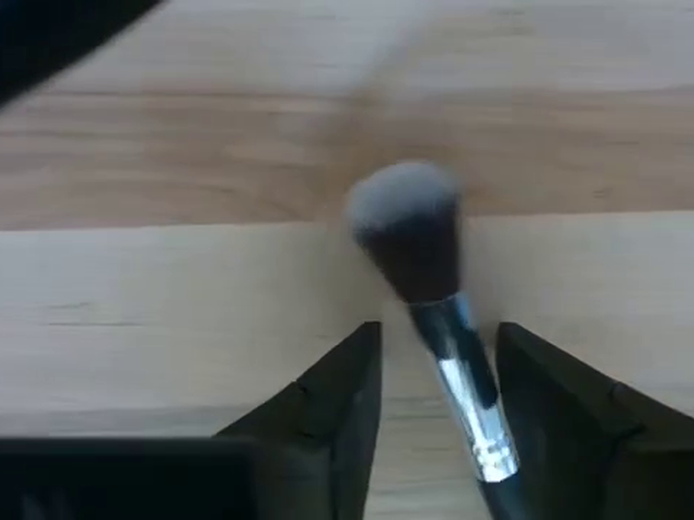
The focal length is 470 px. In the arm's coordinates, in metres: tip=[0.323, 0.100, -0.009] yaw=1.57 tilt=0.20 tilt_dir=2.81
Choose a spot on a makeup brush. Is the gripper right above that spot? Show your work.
Makeup brush: pixel (431, 312)
Where the gripper would land: (442, 345)
Gap right in the picture ≈ -0.004 m
Gap up in the picture ≈ 0.009 m
Picture right, in the arm's axes = (cos(yaw), sin(yaw)) = (cos(1.57), sin(1.57)) = (0.001, 1.000)
Picture up, in the arm's axes = (-sin(yaw), cos(yaw)) = (-1.000, 0.001)
Move = gap right × picture right + gap up × picture up = -0.004 × (0.001, 1.000) + 0.009 × (-1.000, 0.001) = (-0.009, -0.004) m
Target = tip + move = (0.323, 0.100) + (-0.009, -0.004) = (0.314, 0.096) m
Length of the move = √((-0.009)² + (-0.004)²) = 0.010 m
Lined up (within 0.02 m)? 0.010 < 0.02, so yes
